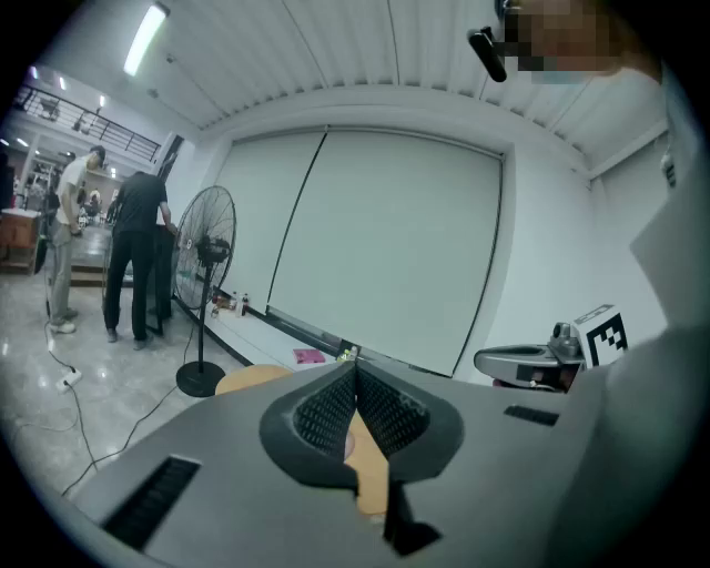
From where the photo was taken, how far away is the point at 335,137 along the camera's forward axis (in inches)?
55.26

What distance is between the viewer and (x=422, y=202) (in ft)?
3.965

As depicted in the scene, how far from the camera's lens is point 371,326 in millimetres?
1276

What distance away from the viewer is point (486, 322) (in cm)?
96.0

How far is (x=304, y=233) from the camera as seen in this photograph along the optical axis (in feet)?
4.704

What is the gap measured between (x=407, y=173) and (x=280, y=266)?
55.19 inches

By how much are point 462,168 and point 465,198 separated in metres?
0.301

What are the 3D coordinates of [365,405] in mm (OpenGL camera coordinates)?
(7, -80, -95)

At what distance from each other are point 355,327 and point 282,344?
67.4 cm

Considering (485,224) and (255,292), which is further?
(255,292)

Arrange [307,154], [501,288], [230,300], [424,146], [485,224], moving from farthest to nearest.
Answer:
[230,300] → [307,154] → [424,146] → [485,224] → [501,288]

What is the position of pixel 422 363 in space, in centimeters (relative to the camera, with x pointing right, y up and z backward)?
(52.4, -62.3, -117.7)

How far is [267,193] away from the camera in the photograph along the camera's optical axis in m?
1.561

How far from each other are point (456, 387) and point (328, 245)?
4.541 feet

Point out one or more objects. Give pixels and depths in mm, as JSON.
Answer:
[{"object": "table", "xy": [252, 378], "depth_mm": 766}]

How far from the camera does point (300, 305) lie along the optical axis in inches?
56.05

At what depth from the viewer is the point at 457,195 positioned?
114.1 centimetres

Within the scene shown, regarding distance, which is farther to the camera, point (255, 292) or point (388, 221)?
point (255, 292)
